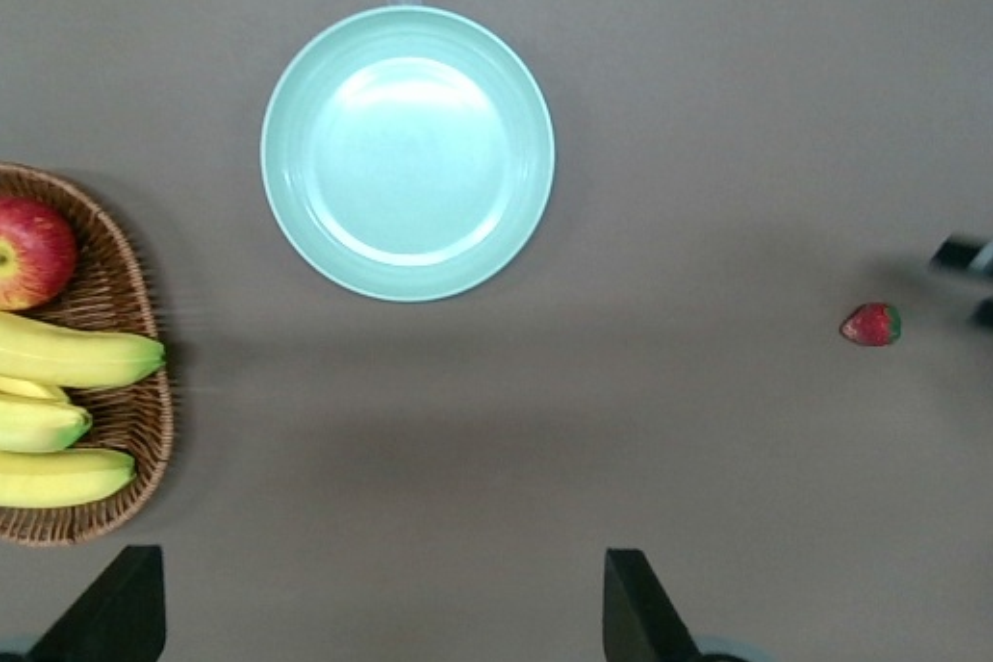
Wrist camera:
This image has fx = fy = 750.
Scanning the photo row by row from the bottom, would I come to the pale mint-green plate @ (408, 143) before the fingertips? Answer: no
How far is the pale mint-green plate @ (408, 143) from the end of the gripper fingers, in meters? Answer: 0.388 meters
